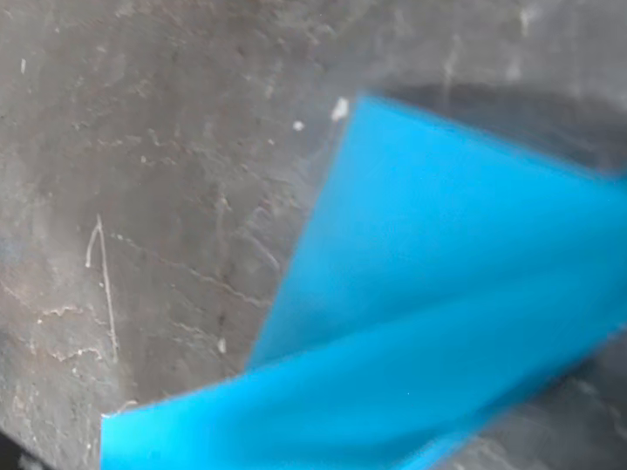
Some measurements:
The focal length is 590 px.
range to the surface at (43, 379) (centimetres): 29.6
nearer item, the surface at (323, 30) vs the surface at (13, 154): surface at (323, 30)
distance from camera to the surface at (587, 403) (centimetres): 11.1
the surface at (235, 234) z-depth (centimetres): 18.7
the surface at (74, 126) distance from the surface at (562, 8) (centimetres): 25.8
